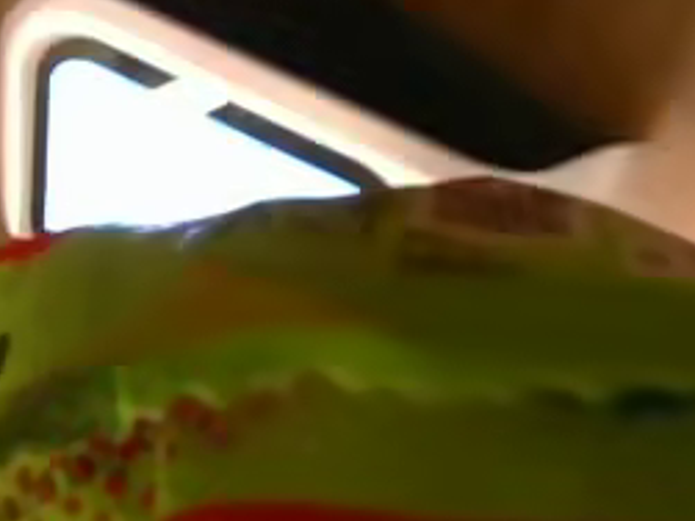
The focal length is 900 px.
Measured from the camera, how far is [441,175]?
0.552 ft

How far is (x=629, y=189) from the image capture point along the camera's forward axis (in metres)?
0.219

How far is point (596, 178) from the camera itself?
8.36 inches

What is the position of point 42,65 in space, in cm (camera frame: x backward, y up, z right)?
(-19.3, 4.0, -6.3)

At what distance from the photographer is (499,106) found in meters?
0.219

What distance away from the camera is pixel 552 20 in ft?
0.701

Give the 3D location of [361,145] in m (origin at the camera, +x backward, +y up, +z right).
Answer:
(-0.172, 0.021, 0.003)

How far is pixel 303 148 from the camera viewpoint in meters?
0.177

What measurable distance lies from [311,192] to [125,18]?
0.048 meters

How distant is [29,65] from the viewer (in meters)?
0.195

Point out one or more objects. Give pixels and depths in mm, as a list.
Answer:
- white barcode scanner [170, 112]: 185 mm

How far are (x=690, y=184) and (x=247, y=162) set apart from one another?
0.339ft

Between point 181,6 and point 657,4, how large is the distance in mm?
102

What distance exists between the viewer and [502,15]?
22.1cm
